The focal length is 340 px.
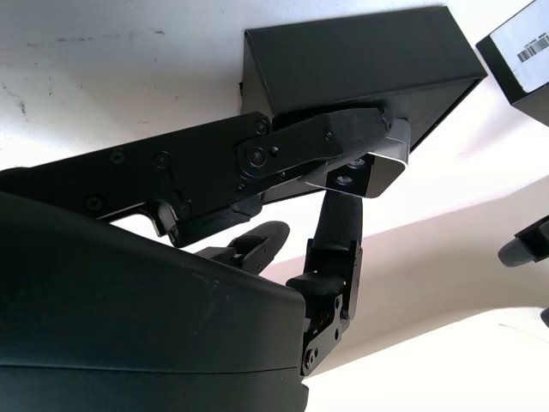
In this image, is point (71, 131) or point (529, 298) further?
point (529, 298)

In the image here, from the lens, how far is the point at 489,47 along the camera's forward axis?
0.559 feet

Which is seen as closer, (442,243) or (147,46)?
(147,46)

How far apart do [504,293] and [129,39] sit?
1281 millimetres

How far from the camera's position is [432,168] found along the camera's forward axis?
15.23 inches

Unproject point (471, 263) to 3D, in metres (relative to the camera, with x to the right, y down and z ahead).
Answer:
(0.628, 0.187, 1.111)

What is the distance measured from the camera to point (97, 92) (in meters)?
0.128

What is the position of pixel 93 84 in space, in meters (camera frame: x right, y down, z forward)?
(-0.070, -0.045, 0.124)

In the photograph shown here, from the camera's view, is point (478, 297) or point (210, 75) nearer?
point (210, 75)

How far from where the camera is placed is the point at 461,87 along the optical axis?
130 mm

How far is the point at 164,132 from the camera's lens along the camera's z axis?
165mm

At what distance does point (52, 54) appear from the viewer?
10.8cm

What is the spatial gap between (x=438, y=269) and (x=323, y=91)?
1.138m

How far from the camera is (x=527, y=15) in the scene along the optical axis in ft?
0.517

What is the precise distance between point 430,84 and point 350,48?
32 mm

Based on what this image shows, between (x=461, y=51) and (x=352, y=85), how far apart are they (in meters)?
0.050

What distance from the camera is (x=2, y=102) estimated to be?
0.393 ft
